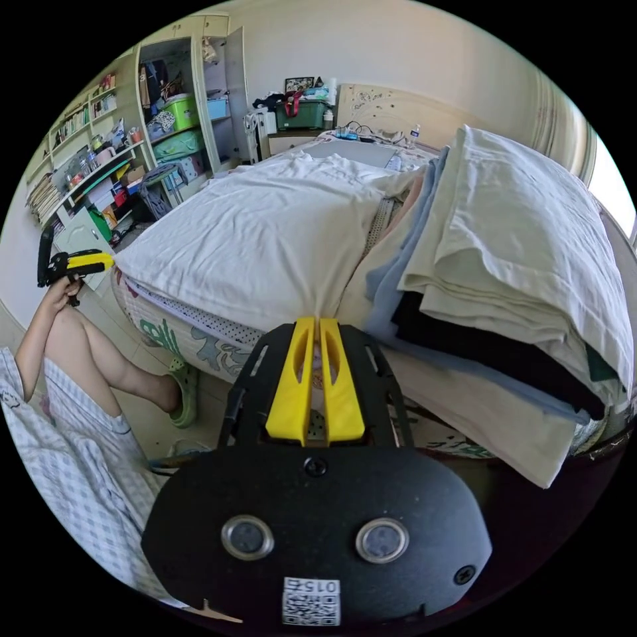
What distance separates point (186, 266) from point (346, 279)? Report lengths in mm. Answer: 272 mm
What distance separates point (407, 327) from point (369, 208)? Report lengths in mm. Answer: 338 mm
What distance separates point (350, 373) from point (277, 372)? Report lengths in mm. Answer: 33 mm
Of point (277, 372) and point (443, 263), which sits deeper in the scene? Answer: Point (443, 263)
